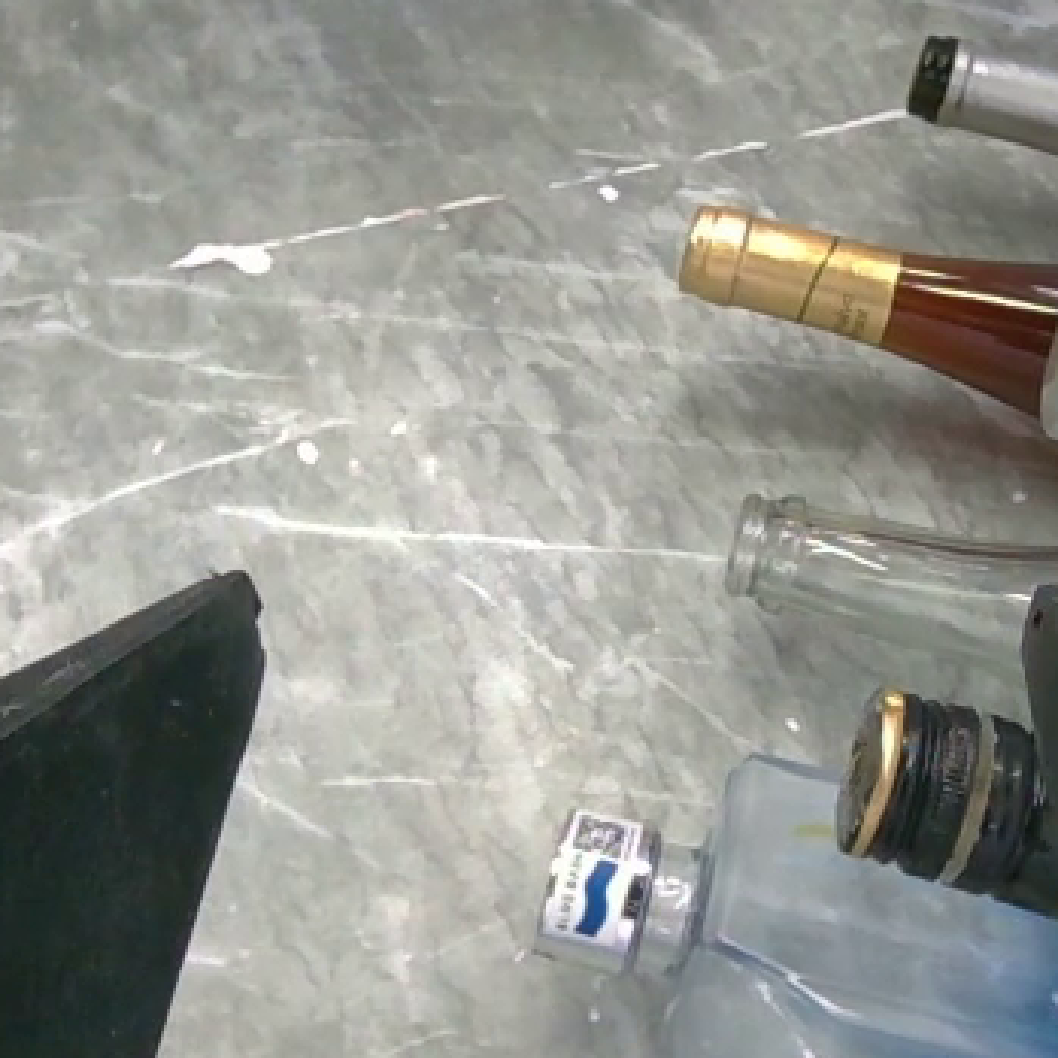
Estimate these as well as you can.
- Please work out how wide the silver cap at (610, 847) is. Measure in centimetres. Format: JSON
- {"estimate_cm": 2.3}
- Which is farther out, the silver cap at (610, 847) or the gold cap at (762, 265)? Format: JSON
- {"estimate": "gold cap"}
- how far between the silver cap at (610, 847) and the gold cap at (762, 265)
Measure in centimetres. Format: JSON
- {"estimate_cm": 17.5}
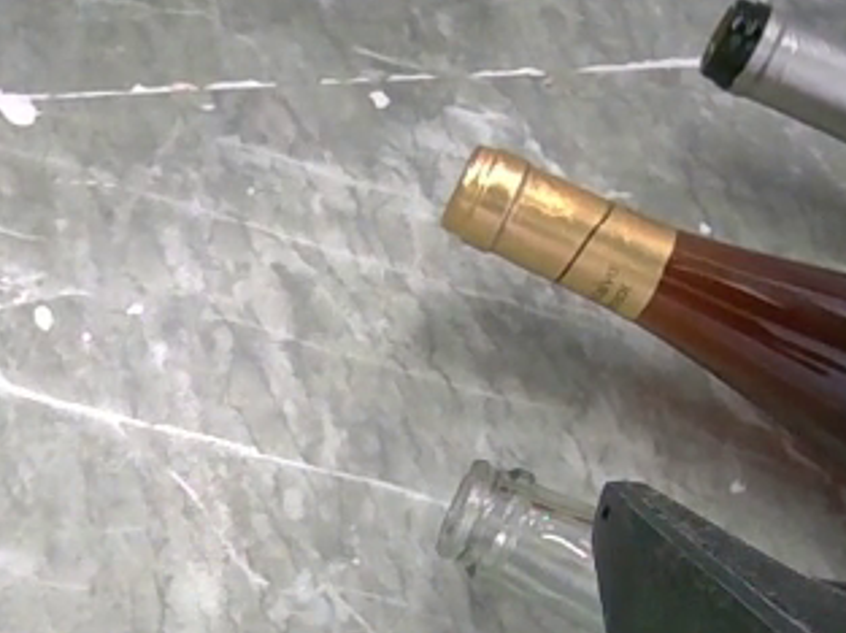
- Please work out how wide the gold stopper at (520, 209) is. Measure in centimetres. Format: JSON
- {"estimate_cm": 2.7}
